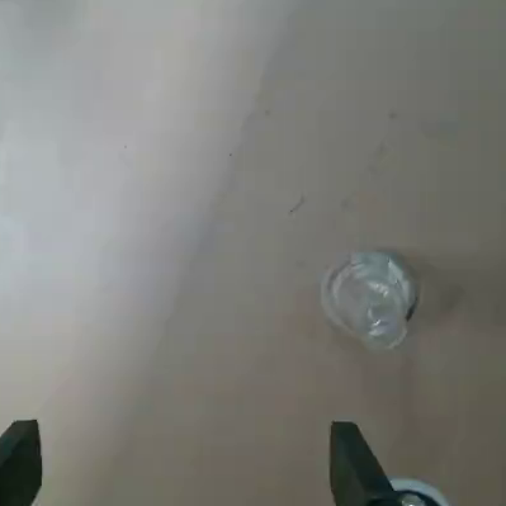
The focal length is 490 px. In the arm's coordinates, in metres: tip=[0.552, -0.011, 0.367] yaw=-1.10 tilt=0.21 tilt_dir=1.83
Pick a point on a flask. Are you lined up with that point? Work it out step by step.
Flask: pixel (370, 297)
Going straight down, the gripper lands at: (279, 280)
Offset right in the picture ≈ 0.092 m
Offset up in the picture ≈ -0.015 m
Picture right, in the arm's axes = (cos(yaw), sin(yaw)) = (cos(-1.10), sin(-1.10)) = (0.454, -0.891)
Picture up, in the arm's axes = (-sin(yaw), cos(yaw)) = (0.891, 0.454)
Move = offset right × picture right + offset up × picture up = 0.092 × (0.454, -0.891) + (-0.015) × (0.891, 0.454) = (0.028, -0.089) m
New position = tip + move = (0.552, -0.011) + (0.028, -0.089) = (0.580, -0.100) m
Length of the move = √(0.028² + (-0.089)²) = 0.093 m
Lined up (within 0.02 m)? 0.093 ≥ 0.02, so no
